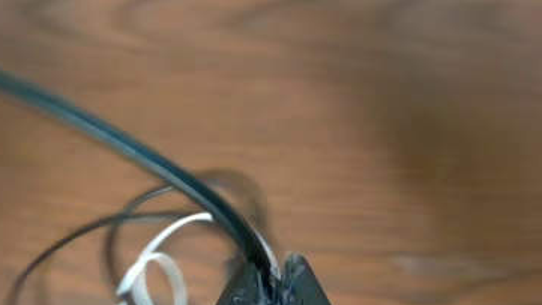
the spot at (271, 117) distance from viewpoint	16.4 inches
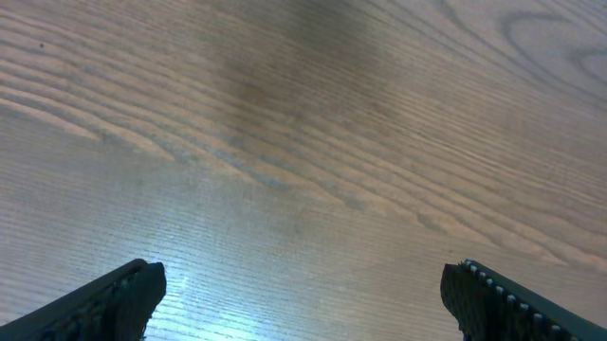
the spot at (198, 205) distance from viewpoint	10.6 inches
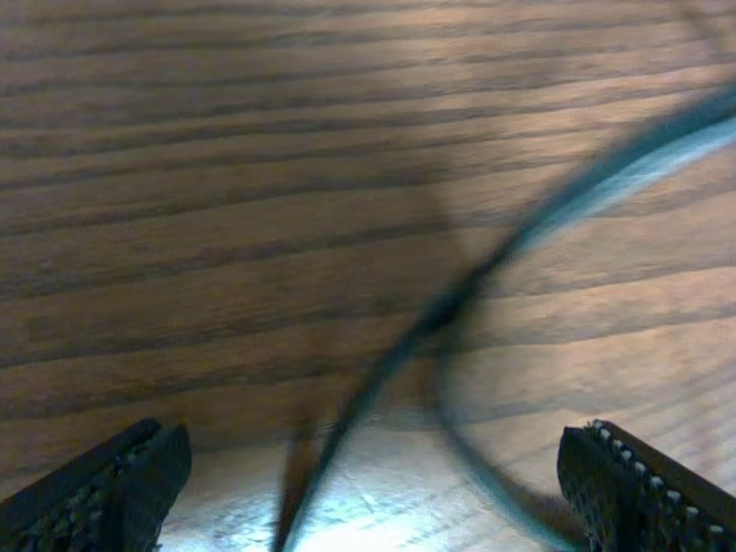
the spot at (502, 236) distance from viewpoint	4.9 inches
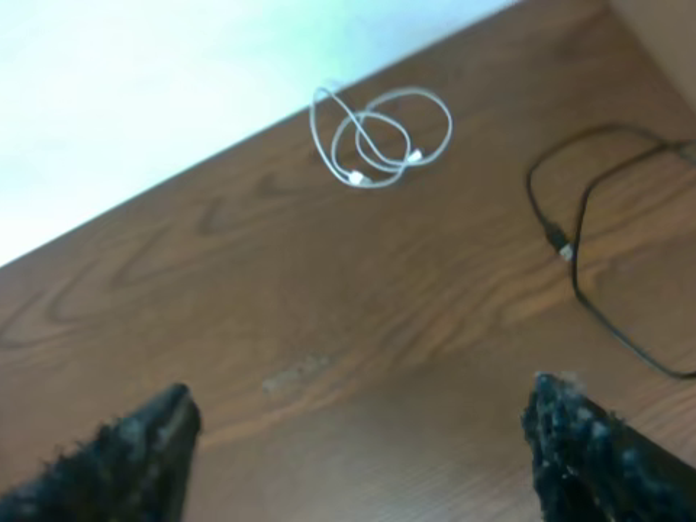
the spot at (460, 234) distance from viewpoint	20.4 inches
